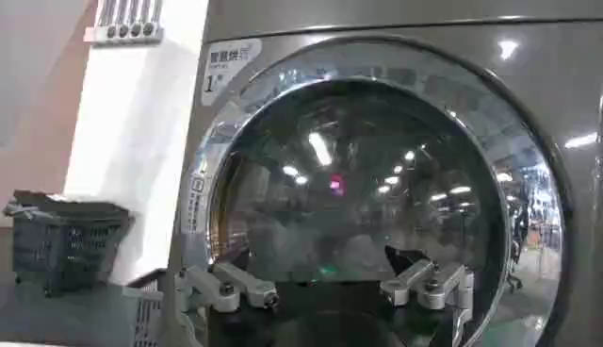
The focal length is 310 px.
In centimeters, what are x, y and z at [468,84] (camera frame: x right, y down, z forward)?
(22.4, -13.0, 42.4)

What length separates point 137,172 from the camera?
152.0 centimetres

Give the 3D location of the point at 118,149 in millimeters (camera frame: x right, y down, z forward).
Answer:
(-965, -156, 1599)

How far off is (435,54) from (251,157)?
340 mm

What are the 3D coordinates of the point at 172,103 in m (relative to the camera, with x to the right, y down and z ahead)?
(-0.641, -0.369, 1.505)

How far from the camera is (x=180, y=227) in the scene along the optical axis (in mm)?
581

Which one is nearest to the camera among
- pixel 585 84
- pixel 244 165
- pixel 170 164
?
pixel 585 84

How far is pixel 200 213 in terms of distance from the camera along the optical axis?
56.3 centimetres

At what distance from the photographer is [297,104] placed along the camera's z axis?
522mm

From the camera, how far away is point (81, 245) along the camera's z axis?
4.348 feet

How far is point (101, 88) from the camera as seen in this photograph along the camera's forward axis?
1727 mm

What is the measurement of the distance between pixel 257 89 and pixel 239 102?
0.04 meters

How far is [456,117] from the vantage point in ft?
1.39

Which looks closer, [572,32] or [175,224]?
[572,32]

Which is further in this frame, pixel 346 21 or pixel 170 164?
pixel 170 164

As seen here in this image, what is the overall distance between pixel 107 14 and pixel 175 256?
1793 mm

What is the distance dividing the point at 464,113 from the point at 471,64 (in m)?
0.08

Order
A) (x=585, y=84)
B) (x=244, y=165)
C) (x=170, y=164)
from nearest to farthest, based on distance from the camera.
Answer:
(x=585, y=84)
(x=244, y=165)
(x=170, y=164)

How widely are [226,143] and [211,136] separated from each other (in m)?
0.04

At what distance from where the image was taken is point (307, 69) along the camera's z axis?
508 millimetres

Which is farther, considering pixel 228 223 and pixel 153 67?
pixel 153 67

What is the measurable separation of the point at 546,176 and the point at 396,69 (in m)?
0.24

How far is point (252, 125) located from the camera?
0.54 metres
